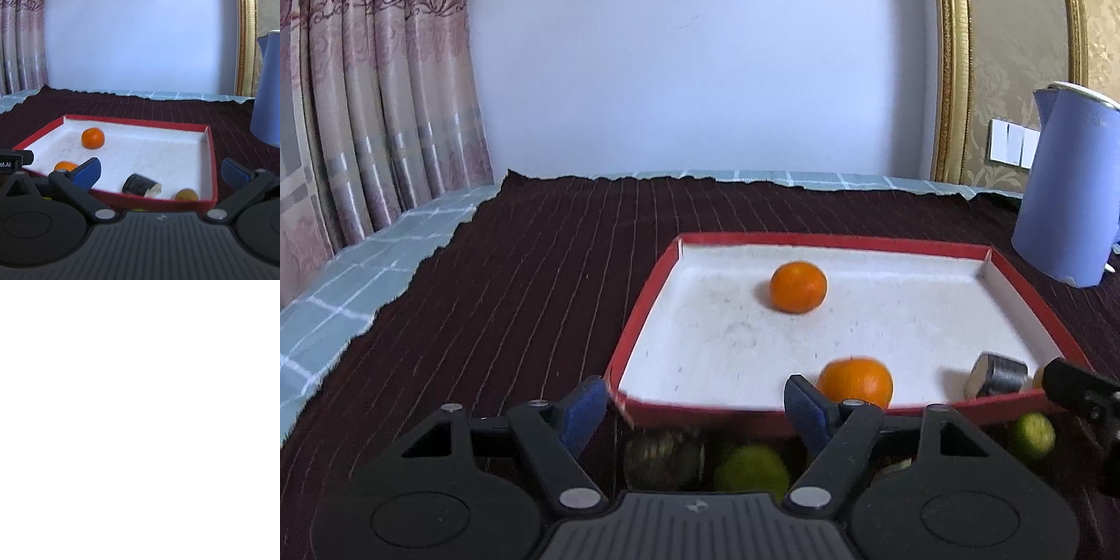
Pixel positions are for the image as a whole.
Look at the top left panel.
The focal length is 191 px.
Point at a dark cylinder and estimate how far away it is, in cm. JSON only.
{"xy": [140, 184], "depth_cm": 20.4}
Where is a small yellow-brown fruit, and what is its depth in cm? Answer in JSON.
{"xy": [186, 195], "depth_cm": 19.9}
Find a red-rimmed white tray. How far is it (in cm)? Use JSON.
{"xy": [136, 122], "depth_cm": 37.0}
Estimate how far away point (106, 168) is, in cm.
28.0
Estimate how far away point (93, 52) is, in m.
1.012
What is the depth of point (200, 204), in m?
0.178
